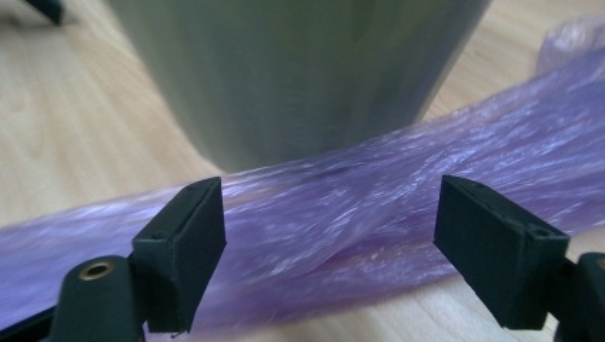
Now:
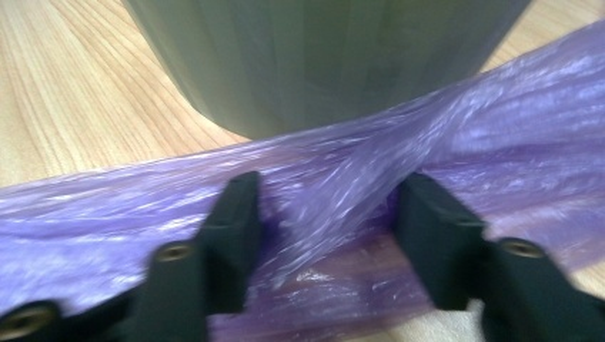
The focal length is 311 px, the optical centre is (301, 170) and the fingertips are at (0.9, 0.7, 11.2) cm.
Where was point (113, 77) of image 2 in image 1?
[136, 129]
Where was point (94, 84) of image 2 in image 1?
[122, 135]
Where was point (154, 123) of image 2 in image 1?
[169, 166]
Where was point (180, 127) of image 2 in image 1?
[189, 170]
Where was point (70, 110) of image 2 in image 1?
[103, 156]
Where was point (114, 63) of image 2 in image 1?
[137, 118]
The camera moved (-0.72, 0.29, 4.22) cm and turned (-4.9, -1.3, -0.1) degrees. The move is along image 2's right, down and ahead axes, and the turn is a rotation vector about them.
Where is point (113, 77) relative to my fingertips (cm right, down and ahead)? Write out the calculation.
In image 1: (136, 129)
Lens distortion: small
With the camera's turn undone = (136, 129) rotated by (4.9, 1.3, 0.1) degrees = (143, 102)
Parallax in x = 143 - 113 = 30 px
Pixels from centre = 143 - 301 = -158 px
Depth = (focal length * move right - pixels from centre * move ahead) / parallax = (311 * (-0.72) - (-158) * 4.22) / 30 = (-223.92 - (-666.76)) / 30 = 442.84 / 30 = 14.8 cm
Right of the camera = (x - centre x) * depth / focal length = (113 - 301) * 14.8 / 311 = -8.9 cm
Down from the camera = (y - centre y) * depth / focal length = (77 - 170) * 14.8 / 311 = -4.4 cm
From the fingertips = (right, down, depth) - fingertips = (-8.9, -4.4, 14.8) - (0.9, 0.7, 11.2) = (-9.8, -5.1, 3.6) cm
If I closed now, would that point be between the fingertips? no
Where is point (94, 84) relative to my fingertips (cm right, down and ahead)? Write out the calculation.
In image 1: (122, 135)
Lens distortion: small
With the camera's turn undone = (122, 135) rotated by (4.9, 1.3, 0.1) degrees = (129, 108)
Parallax in x = 129 - 94 = 35 px
Pixels from centre = 129 - 301 = -172 px
Depth = (focal length * move right - pixels from centre * move ahead) / parallax = (311 * (-0.72) - (-172) * 4.22) / 35 = (-223.92 - (-725.84)) / 35 = 501.92 / 35 = 14.3 cm
Right of the camera = (x - centre x) * depth / focal length = (94 - 301) * 14.3 / 311 = -9.5 cm
Down from the camera = (y - centre y) * depth / focal length = (84 - 170) * 14.3 / 311 = -4.0 cm
From the fingertips = (right, down, depth) - fingertips = (-9.5, -4.0, 14.3) - (0.9, 0.7, 11.2) = (-10.4, -4.7, 3.1) cm
If I closed now, would that point be between the fingertips? no
